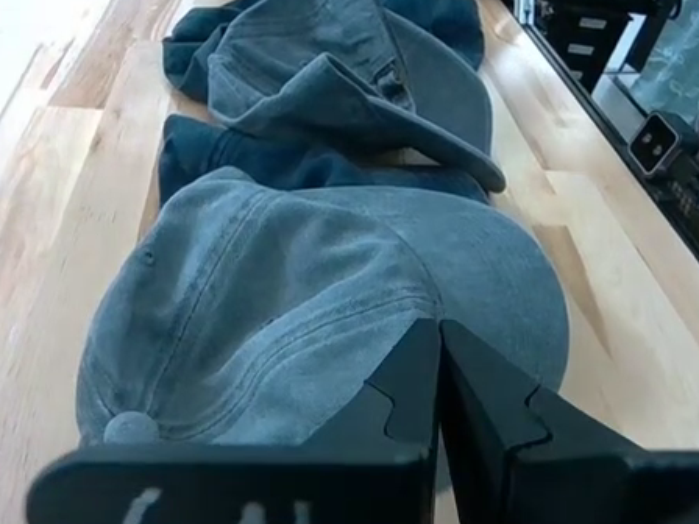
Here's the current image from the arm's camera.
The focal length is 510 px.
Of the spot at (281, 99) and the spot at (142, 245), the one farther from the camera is the spot at (281, 99).
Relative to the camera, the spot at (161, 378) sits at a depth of 19 centimeters.
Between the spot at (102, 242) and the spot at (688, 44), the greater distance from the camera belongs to the spot at (688, 44).
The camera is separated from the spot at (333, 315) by 19 centimeters.
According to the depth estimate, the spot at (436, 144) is 32 centimeters from the camera.
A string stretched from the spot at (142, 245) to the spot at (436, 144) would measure 19 centimeters.
